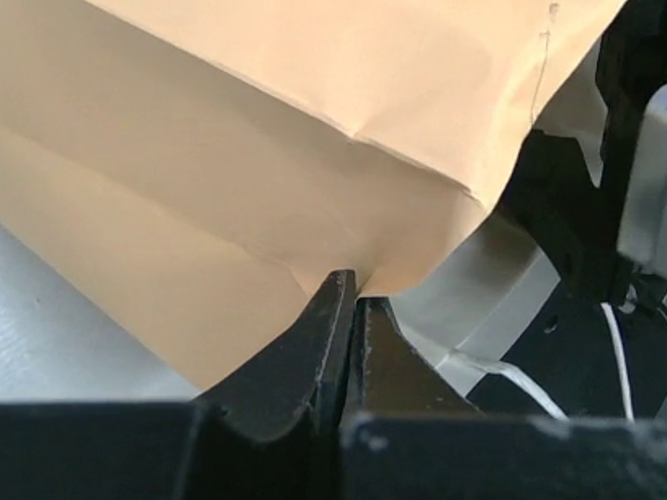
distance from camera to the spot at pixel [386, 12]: 5.4 inches
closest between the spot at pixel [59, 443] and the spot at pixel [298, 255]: the spot at pixel [59, 443]
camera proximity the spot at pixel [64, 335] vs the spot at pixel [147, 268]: the spot at pixel [147, 268]
